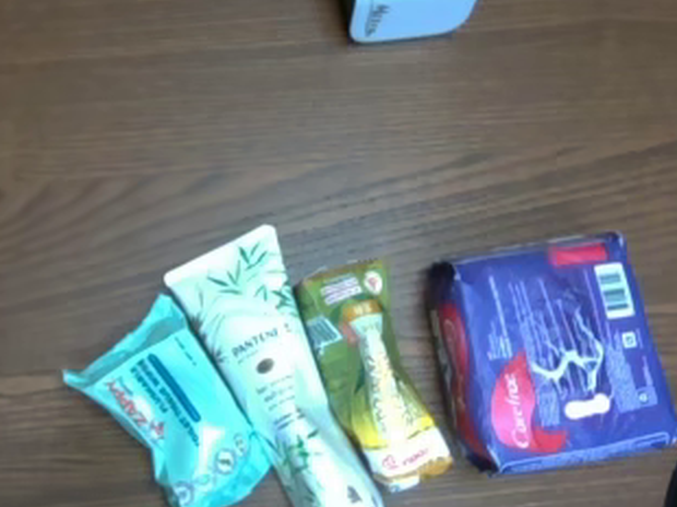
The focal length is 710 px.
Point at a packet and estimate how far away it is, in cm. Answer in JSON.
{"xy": [153, 381], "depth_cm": 41.7}
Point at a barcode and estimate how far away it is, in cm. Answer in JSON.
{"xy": [614, 291], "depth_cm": 42.9}
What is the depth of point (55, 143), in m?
0.477
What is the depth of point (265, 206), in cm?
48.0
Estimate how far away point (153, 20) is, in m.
0.505
